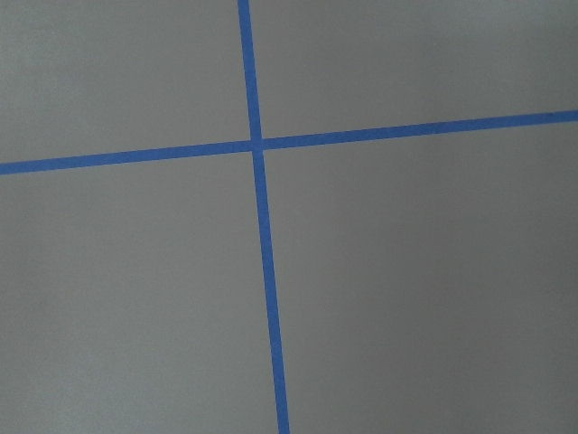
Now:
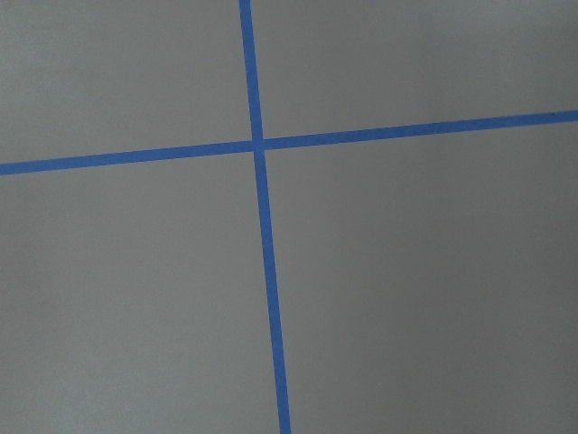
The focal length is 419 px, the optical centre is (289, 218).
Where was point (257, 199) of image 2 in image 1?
[256, 199]
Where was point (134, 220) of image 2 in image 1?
[132, 220]
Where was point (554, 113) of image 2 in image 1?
[553, 113]
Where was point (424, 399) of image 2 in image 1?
[422, 399]
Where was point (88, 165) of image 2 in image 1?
[86, 164]
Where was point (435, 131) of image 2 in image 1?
[434, 131]
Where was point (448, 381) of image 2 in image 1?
[446, 381]
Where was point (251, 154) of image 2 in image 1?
[249, 154]
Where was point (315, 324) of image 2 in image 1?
[314, 324]
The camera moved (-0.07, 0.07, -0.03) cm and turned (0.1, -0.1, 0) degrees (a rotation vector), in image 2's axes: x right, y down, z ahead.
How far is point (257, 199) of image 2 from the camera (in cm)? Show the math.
In image 1: (256, 199)
Lens distortion: small
With the camera's turn undone = (256, 199) rotated by (-0.1, 0.1, 0) degrees = (257, 200)
Disparity in y = 200 - 199 = 1 px, too small to triangulate
Estimated depth ≈ 38.3 cm
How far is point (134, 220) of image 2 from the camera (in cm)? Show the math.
In image 1: (132, 220)
Lens distortion: small
With the camera's turn undone = (132, 220) rotated by (-0.1, 0.1, 0) degrees = (133, 221)
Disparity in x = 133 - 134 = -1 px, too small to triangulate
Estimated depth ≈ 38.3 cm
